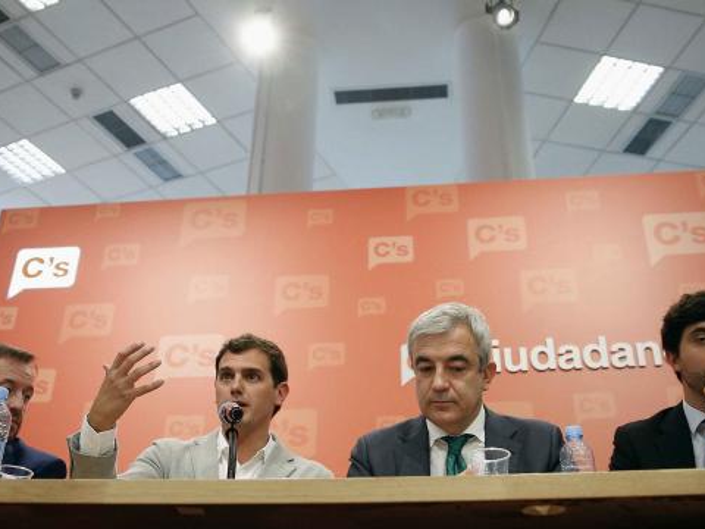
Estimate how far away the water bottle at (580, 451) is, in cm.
167.6
